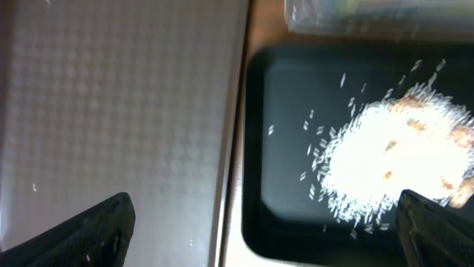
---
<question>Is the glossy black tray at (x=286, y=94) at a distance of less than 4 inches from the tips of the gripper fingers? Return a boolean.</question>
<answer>false</answer>
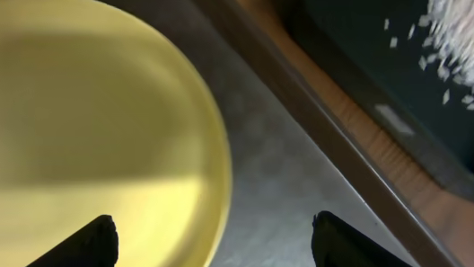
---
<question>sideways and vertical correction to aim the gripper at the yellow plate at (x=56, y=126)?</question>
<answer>3.4 inches left and 0.0 inches up to line up with the yellow plate at (x=56, y=126).</answer>
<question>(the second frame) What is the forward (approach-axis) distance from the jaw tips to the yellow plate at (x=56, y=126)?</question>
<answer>Roughly 3.0 inches.</answer>
